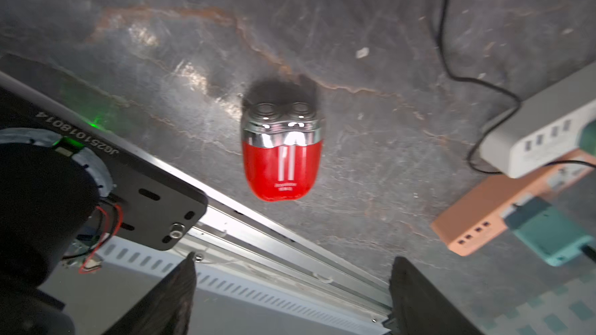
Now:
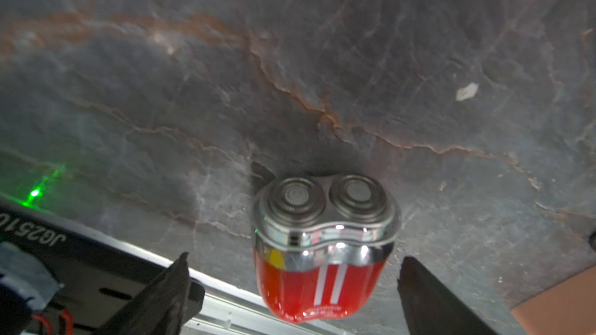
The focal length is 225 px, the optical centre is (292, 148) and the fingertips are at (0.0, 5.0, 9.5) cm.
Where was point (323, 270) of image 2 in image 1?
[281, 150]
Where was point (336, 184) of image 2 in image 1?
[288, 106]
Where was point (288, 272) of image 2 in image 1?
[261, 151]
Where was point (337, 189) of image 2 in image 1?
[289, 108]
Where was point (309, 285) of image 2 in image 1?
[274, 161]
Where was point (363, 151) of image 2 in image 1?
[307, 90]
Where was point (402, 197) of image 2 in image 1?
[335, 124]
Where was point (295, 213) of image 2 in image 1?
[264, 115]
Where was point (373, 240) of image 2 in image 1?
[311, 128]
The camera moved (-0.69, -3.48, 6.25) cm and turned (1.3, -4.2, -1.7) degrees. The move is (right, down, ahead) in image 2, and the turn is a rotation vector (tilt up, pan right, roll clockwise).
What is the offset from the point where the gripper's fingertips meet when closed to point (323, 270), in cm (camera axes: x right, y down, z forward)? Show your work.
In image 1: (281, 150)
Lens distortion: small
With the camera's turn undone = (281, 150) rotated by (-1.3, 4.2, 1.7) degrees = (297, 155)
Parallax in y = 155 - 270 = -115 px
Pixels from centre = 155 - 148 = 7 px
Depth = (focal length * move down - pixels from centre * move ahead) / parallax = (225 * (-3.48) - 7 * 6.25) / (-115) = (-783 - 43.75) / (-115) = -826.75 / (-115) = 7.2 cm
Right of the camera ≈ 1.0 cm
Down from the camera ≈ 3.7 cm
Offset = (right, down, depth) - fingertips = (1.0, 3.7, 7.2) - (0.0, 5.0, 9.5) = (1.0, -1.3, -2.3) cm
Between the fingers? no
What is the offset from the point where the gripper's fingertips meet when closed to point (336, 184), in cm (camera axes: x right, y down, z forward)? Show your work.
In image 1: (288, 106)
Lens distortion: small, but non-square pixels can throw off triangulation
Depth by eye ≈ 8.2 cm
Right of the camera = (x - centre x) * depth / focal length = (336 - 292) * 8.2 / 225 = 1.6 cm
Down from the camera = (y - centre y) * depth / focal length = (184 - 148) * 8.2 / 225 = 1.3 cm
Offset = (right, down, depth) - fingertips = (1.6, 1.3, 8.2) - (0.0, 5.0, 9.5) = (1.6, -3.7, -1.3) cm
Between the fingers? no
